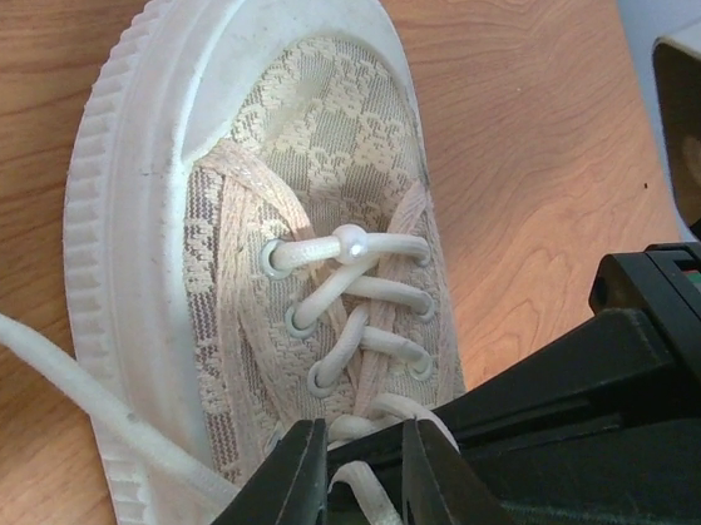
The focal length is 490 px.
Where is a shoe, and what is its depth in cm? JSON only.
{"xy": [257, 288], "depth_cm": 10.4}
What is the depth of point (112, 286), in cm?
10.3
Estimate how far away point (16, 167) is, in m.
0.115
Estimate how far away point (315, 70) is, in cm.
12.1
